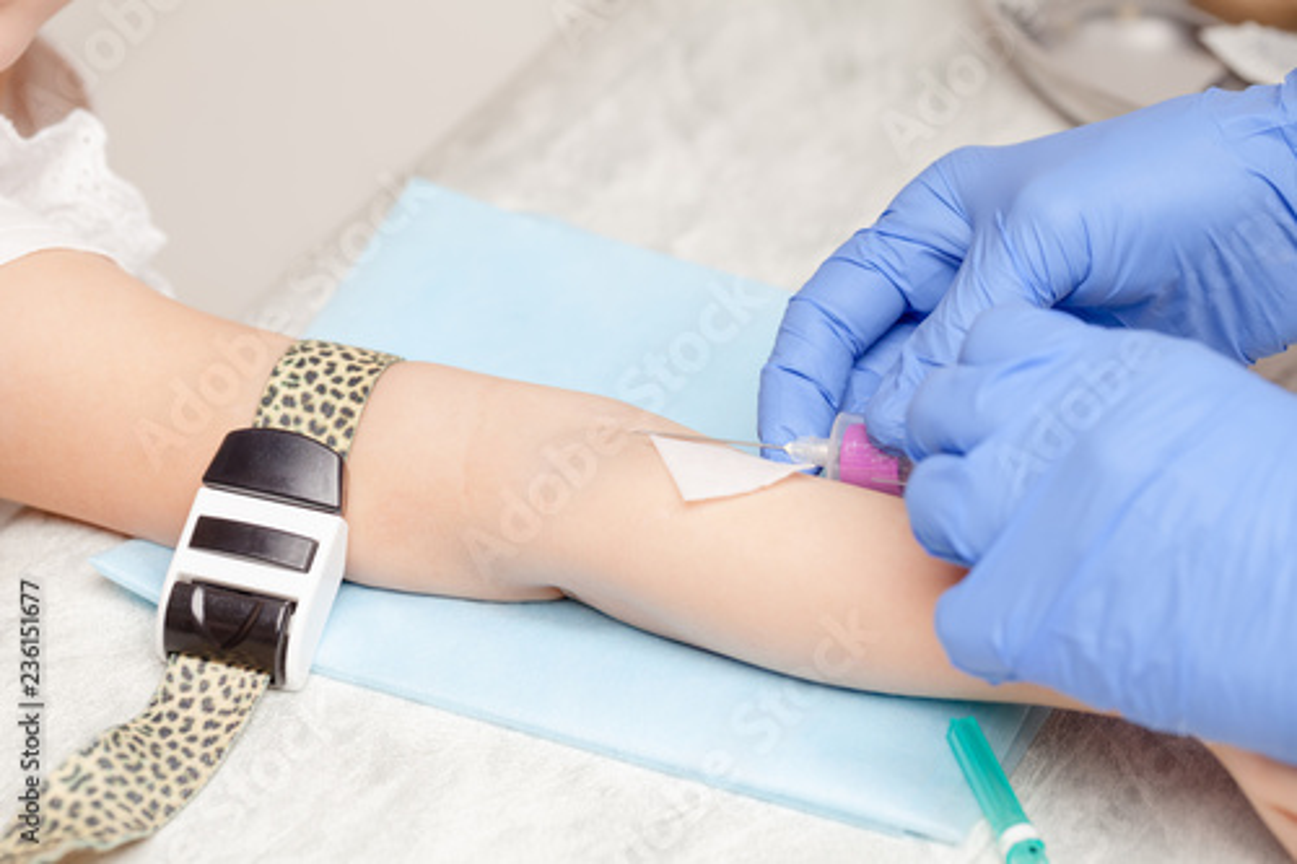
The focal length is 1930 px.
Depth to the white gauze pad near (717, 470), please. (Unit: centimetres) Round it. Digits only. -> 38
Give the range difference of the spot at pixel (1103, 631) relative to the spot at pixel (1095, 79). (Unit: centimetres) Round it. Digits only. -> -19
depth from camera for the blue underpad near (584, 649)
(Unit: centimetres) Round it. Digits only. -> 40
